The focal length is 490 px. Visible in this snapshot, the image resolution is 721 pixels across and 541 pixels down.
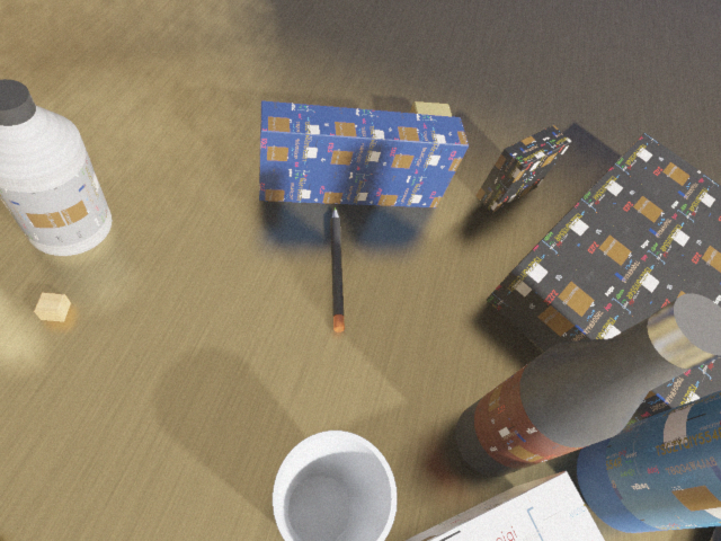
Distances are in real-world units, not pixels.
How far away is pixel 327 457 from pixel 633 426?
0.233 m

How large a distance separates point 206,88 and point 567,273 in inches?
17.11

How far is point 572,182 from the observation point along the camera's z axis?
23.45 inches

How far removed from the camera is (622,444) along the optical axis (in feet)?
1.200

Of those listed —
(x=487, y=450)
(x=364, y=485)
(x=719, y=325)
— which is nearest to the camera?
(x=719, y=325)

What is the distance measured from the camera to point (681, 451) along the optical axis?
310 millimetres

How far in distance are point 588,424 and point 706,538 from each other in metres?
0.246

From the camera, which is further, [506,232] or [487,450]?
[506,232]

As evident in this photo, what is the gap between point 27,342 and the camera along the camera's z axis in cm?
37.9

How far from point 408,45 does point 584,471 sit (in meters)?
0.561

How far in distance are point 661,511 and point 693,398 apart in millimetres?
112

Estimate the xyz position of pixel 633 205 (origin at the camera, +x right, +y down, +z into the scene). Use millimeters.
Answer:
(285, -68, 510)

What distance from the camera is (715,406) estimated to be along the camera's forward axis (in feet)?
0.972

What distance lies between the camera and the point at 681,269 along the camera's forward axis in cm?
47.5

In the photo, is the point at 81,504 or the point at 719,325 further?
the point at 81,504

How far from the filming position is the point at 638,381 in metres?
0.242

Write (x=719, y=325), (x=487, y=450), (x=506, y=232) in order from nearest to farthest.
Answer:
(x=719, y=325) < (x=487, y=450) < (x=506, y=232)

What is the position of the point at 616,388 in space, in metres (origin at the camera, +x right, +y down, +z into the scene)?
(0.133, 0.061, 0.254)

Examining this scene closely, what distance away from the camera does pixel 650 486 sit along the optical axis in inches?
13.16

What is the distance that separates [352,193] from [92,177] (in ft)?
0.755

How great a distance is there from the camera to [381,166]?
0.464 m

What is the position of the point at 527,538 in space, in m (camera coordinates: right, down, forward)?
(0.104, 0.166, 0.303)
